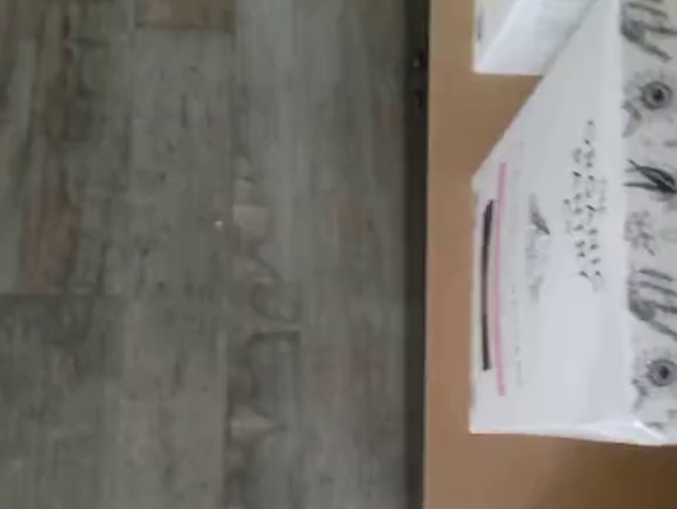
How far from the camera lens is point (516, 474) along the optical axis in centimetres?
38.4

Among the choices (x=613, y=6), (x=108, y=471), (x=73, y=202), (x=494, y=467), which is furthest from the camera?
(x=73, y=202)

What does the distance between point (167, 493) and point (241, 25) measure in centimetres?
25.4

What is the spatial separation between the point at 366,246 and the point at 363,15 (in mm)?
132

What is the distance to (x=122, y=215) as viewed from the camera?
1.524 ft

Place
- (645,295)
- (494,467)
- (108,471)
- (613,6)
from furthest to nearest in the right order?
1. (108,471)
2. (494,467)
3. (613,6)
4. (645,295)

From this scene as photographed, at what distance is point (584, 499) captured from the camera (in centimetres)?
38.3

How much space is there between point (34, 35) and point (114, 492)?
0.804 ft

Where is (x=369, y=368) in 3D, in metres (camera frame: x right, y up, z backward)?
(0.017, -0.060, -0.460)

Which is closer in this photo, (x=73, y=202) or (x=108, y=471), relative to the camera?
(x=108, y=471)

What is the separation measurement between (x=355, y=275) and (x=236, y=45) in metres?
0.143

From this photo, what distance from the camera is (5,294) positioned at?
45.0 cm

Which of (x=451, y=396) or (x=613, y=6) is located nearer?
(x=613, y=6)

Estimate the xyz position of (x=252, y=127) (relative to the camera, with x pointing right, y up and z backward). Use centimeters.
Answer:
(-4.7, 6.9, -48.2)

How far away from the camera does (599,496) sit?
0.383 m

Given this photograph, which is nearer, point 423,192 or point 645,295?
point 645,295

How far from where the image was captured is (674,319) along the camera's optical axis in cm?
21.4

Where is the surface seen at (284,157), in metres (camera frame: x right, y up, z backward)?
(-0.030, 0.052, -0.480)

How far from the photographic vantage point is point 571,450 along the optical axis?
1.270 feet

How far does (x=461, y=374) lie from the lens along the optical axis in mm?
391

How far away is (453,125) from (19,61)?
0.236m

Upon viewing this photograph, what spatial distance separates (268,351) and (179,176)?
4.12 inches

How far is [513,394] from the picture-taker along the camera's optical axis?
31.5 cm
